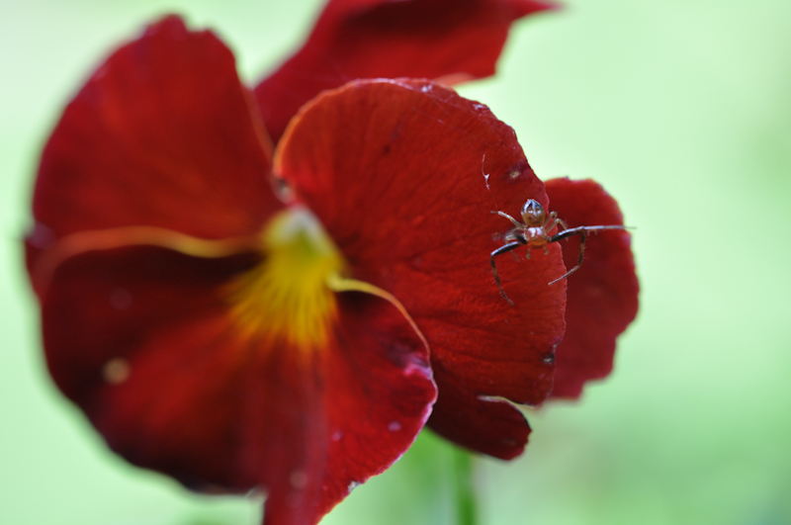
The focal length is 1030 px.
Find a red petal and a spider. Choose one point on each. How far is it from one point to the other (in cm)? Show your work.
Red petal: at (435, 237), depth ≈ 8.8 cm
Spider: at (540, 236), depth ≈ 7.9 cm
Difference across the image ≈ 0.8 cm
Depth difference = 8.8 - 7.9 = 0.9 cm
Total distance = √(difference across the image² + depth difference²) = √(0.8² + 0.9²) = 1.2 cm
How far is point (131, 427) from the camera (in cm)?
11.1
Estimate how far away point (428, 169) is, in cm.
8.7
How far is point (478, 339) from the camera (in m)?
0.087
